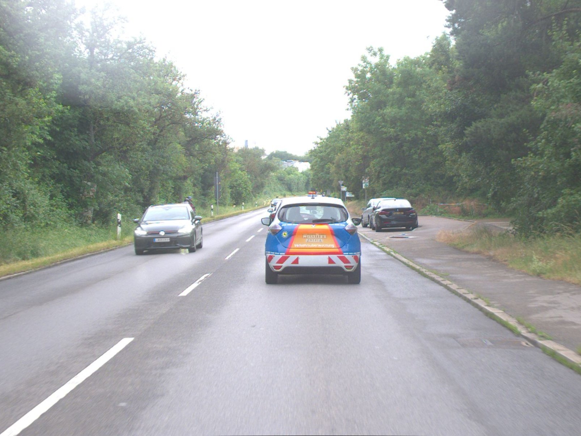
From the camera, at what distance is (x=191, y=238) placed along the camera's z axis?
36.9 m

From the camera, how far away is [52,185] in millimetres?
49199

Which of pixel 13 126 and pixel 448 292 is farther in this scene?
pixel 13 126

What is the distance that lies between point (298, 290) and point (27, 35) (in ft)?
55.7

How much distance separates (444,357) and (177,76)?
53.6 meters

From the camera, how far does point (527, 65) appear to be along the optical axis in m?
31.3

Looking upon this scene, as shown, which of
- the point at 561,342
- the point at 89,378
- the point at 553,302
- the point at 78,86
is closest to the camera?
the point at 89,378

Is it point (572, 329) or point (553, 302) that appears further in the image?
point (553, 302)

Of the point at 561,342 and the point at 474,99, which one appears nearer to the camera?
the point at 561,342

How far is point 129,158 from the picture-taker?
185 ft

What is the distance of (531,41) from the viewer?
31786mm

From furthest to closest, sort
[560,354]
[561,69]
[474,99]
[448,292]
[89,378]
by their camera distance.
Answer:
[474,99]
[561,69]
[448,292]
[560,354]
[89,378]

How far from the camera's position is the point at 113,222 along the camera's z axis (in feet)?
180

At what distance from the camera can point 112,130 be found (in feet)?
181

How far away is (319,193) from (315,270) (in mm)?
1856

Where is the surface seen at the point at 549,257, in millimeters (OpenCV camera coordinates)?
(5100, 765, 24404)

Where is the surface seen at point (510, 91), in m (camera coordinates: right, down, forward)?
(6.03, -3.44, 34.02)

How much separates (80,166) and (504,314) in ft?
132

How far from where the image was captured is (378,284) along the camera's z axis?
21.9 m

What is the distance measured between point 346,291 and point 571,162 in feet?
28.2

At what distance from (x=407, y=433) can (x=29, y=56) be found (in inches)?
1175

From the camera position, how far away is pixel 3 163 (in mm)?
34603

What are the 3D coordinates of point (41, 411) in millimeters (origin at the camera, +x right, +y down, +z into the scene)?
(-1768, 1362, 8877)
